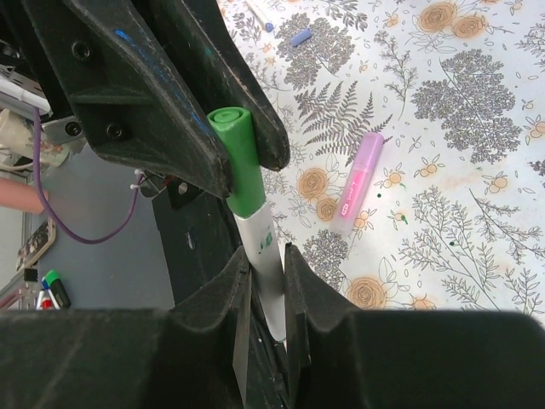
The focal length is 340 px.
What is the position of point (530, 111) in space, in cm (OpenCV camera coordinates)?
(23.7, -8.9, 30.4)

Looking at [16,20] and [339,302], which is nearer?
[339,302]

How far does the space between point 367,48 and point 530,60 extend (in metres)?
0.176

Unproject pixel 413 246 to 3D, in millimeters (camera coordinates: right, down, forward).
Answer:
(138, 38, 327)

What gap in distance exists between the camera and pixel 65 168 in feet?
2.639

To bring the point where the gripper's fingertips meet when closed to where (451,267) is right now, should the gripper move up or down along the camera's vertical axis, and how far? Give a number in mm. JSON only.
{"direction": "down", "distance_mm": 35}

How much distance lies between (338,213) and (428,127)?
13.1 cm

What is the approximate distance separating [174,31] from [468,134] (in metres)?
0.316

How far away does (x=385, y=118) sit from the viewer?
0.381 m

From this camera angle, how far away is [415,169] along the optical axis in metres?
0.347

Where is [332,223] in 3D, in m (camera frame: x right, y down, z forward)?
(0.066, 0.017, 0.369)

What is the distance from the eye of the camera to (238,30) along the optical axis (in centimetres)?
57.9

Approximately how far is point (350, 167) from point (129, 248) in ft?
1.328

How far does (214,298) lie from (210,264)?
0.388 meters

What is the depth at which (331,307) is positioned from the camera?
0.258 ft

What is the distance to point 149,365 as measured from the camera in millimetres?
32

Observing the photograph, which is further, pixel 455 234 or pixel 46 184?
pixel 46 184

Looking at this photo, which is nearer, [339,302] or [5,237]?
[339,302]

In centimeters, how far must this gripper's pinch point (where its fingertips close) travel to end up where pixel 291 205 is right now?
27.0

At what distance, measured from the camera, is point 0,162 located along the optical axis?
73.4cm

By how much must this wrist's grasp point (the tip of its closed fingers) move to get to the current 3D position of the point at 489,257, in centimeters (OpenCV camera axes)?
(19.1, 2.4, 14.1)

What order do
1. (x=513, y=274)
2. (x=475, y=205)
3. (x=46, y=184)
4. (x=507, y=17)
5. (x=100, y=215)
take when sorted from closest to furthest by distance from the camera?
(x=513, y=274), (x=475, y=205), (x=507, y=17), (x=100, y=215), (x=46, y=184)

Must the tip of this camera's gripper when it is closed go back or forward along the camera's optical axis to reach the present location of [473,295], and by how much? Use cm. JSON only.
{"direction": "forward", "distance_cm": 14.0}

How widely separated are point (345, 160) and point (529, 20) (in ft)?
0.728

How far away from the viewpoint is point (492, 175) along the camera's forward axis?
30.7cm

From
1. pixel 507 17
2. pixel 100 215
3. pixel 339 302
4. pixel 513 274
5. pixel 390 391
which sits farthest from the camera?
pixel 100 215

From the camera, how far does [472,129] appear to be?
327mm
